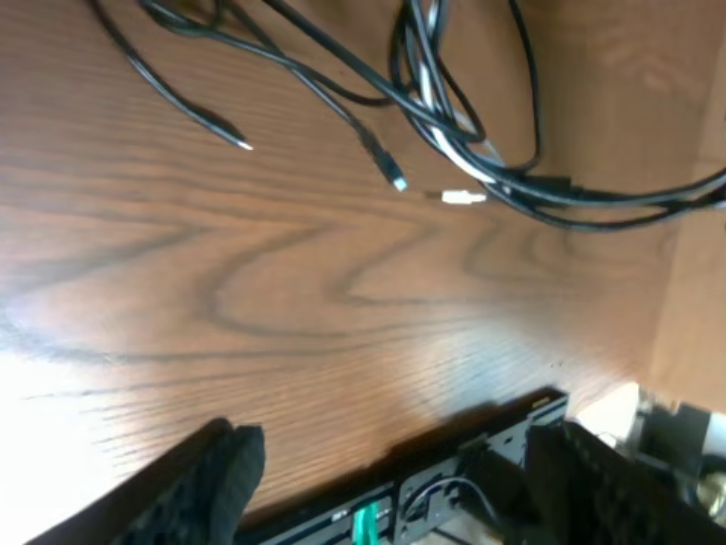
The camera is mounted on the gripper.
- Report the depth value at the point at (555, 230).
a) 1.531 m
b) 2.627 m
c) 0.893 m
d) 0.520 m
- d
- Which is nearer in depth, the point at (560, 152) or the point at (250, 397)?
a) the point at (250, 397)
b) the point at (560, 152)
- a
- distance camera the point at (24, 426)
a) 0.507 m
b) 0.241 m
- b
- What's the distance to the point at (581, 61) from the camera position?
a) 0.335 m
b) 0.478 m
c) 0.235 m
d) 0.165 m
- b
- How far into the scene is the point at (363, 146), counting from the camera?
a) 0.615 m
b) 0.095 m
c) 0.177 m
d) 0.330 m
- d
- Estimate the camera's range to the point at (152, 250).
a) 0.535 m
b) 0.260 m
- b
